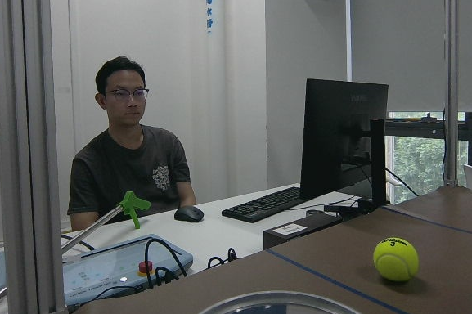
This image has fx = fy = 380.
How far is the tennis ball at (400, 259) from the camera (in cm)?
57.4
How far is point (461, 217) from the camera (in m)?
0.917
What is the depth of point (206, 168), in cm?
263.3
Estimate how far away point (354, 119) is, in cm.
117.2
